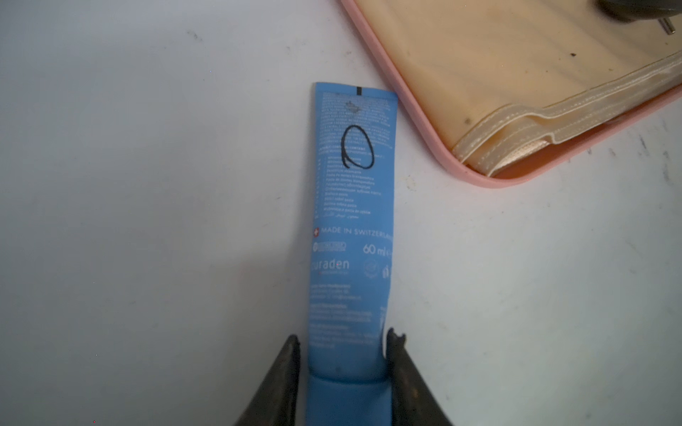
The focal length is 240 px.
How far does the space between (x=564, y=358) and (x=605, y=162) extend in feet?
0.362

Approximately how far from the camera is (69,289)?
0.092 meters

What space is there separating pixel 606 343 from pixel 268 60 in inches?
8.36

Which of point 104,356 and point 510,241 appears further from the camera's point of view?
point 510,241

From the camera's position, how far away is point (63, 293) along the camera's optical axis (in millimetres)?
92

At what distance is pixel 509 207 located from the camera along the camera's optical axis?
124 mm

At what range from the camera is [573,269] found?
0.119 metres

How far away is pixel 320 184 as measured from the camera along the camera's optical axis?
106 mm

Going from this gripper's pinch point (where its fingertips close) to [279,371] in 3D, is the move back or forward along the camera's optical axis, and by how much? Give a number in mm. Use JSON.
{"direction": "back", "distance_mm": 21}

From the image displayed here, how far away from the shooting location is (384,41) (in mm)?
127

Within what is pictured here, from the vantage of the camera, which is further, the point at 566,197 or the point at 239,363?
the point at 566,197

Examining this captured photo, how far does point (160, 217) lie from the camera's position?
10.3 cm

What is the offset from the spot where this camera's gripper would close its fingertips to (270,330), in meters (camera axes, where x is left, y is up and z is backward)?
(0.029, 0.004, -0.003)

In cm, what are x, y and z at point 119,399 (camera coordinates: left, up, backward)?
(8.0, -6.5, -8.6)

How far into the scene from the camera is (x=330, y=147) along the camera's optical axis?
11.1 centimetres

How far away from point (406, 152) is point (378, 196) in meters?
0.035

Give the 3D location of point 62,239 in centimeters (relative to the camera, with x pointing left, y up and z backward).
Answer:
(11.2, -1.2, -9.6)

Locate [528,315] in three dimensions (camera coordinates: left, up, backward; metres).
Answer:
(-0.088, -0.046, -0.110)

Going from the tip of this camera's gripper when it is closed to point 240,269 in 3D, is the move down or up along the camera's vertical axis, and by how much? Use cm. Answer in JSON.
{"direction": "up", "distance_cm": 2.6}

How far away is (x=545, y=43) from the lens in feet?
0.495

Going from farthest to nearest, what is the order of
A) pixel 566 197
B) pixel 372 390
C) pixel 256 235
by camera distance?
1. pixel 566 197
2. pixel 256 235
3. pixel 372 390

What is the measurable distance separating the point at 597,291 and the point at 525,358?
0.172ft

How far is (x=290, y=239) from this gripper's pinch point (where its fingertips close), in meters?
0.046

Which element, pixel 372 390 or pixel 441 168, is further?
pixel 441 168

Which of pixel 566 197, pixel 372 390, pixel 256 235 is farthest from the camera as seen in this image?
pixel 566 197

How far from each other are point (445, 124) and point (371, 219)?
5.6cm

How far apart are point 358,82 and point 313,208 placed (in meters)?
0.073
